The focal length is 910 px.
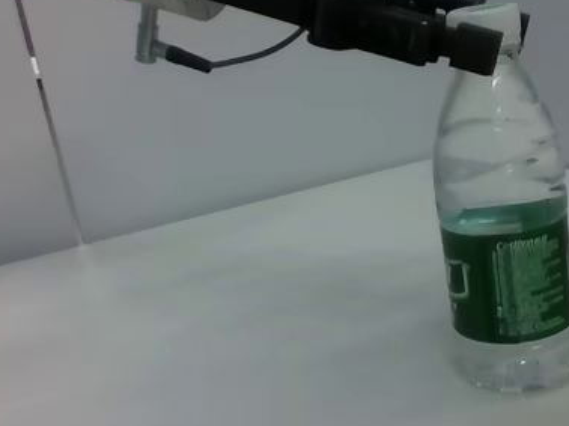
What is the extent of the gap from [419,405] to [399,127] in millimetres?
486

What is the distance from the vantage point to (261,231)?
0.76 meters

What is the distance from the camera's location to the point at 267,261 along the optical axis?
68.0 cm

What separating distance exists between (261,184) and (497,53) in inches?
19.23

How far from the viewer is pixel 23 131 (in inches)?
30.80

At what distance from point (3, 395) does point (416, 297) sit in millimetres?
245

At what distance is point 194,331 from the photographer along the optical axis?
0.57 meters

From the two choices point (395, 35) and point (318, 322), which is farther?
point (318, 322)

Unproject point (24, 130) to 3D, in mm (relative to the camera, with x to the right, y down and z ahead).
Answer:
(-214, -69, 782)

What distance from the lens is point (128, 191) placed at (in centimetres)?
81.8

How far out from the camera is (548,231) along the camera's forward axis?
0.40m

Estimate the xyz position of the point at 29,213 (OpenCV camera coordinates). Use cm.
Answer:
(-21.5, 0.0, 79.7)

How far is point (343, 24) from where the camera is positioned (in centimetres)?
38.0

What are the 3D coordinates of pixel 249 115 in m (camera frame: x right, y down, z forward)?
(-0.032, -0.089, 0.835)

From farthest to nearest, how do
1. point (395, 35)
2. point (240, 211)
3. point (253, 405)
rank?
1. point (240, 211)
2. point (253, 405)
3. point (395, 35)

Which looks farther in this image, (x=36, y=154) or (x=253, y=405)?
(x=36, y=154)

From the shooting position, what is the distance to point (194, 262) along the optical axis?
705 millimetres

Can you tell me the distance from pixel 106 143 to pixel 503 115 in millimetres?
484

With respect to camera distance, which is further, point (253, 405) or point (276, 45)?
point (276, 45)

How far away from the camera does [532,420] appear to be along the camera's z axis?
39.8 centimetres

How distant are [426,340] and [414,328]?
0.064 ft

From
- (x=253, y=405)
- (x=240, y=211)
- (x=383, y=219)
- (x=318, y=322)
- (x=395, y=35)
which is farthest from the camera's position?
(x=240, y=211)

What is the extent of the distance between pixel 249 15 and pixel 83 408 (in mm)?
432
